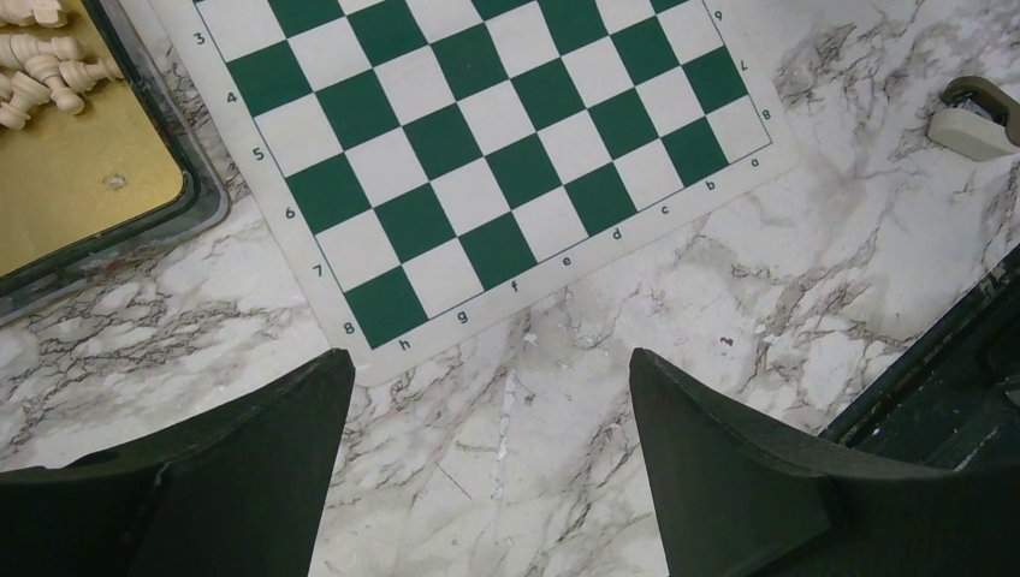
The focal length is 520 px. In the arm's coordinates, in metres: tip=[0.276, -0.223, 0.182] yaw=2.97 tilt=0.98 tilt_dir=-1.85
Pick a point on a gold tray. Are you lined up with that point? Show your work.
Gold tray: at (72, 192)
Spot straight below the gripper: (455, 353)
Gap right in the image ≈ -0.207 m
Gap up in the image ≈ 0.086 m
Image right, in the arm's axes = (cos(yaw), sin(yaw)) = (cos(2.97), sin(2.97)) = (-0.985, 0.171)
Image up, in the arm's axes = (-sin(yaw), cos(yaw)) = (-0.171, -0.985)
Move = gap right · image right + gap up · image up = -0.207 · (-0.985, 0.171) + 0.086 · (-0.171, -0.985) = (0.189, -0.120) m
New position = tip + move = (0.276, -0.223) + (0.189, -0.120) = (0.465, -0.343) m
Distance to move = √(0.189² + (-0.120)²) = 0.224 m
Lined up (within 0.02 m)? 0.224 ≥ 0.02, so no
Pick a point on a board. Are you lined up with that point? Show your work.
Board: at (480, 156)
Spot straight below the gripper: (455, 353)
Gap right in the image ≈ 0.014 m
Gap up in the image ≈ 0.120 m
Image right, in the arm's axes = (cos(yaw), sin(yaw)) = (cos(2.97), sin(2.97)) = (-0.985, 0.171)
Image up, in the arm's axes = (-sin(yaw), cos(yaw)) = (-0.171, -0.985)
Move = gap right · image right + gap up · image up = 0.014 · (-0.985, 0.171) + 0.120 · (-0.171, -0.985) = (-0.034, -0.116) m
New position = tip + move = (0.276, -0.223) + (-0.034, -0.116) = (0.242, -0.339) m
Distance to move = √((-0.034)² + (-0.116)²) = 0.121 m
Lined up (within 0.02 m)? 0.121 ≥ 0.02, so no
